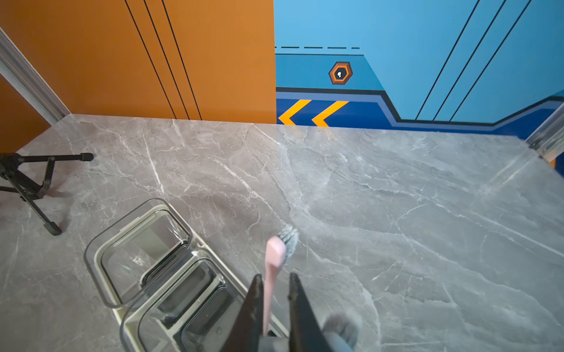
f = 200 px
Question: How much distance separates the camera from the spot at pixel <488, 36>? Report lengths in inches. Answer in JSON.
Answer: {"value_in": 13.3}

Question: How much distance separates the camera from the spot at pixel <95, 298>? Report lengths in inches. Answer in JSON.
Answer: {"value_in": 9.9}

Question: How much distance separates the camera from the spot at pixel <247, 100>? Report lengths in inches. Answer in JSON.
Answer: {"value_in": 18.5}

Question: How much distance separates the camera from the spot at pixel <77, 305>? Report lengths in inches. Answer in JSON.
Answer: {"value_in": 9.7}

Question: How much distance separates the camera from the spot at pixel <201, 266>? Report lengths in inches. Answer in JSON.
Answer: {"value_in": 7.1}

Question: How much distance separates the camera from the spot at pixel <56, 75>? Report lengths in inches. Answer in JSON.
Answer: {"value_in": 19.2}

